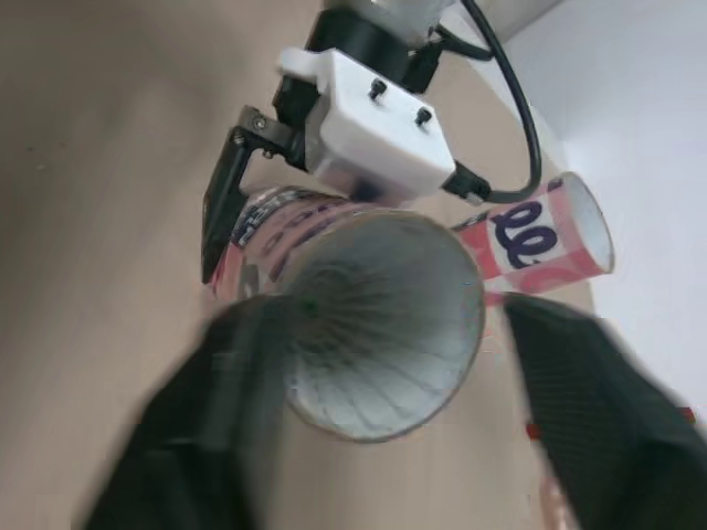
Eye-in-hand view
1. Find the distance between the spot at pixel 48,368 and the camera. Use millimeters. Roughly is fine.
Estimated at 176mm.
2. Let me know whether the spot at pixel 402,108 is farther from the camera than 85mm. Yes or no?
yes
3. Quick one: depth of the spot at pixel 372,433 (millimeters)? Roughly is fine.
119mm.
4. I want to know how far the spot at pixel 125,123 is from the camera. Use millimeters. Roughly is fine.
Roughly 234mm.
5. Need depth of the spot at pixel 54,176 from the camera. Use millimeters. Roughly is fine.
Estimated at 201mm.
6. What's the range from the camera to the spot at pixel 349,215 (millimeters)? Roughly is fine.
I'd estimate 119mm.
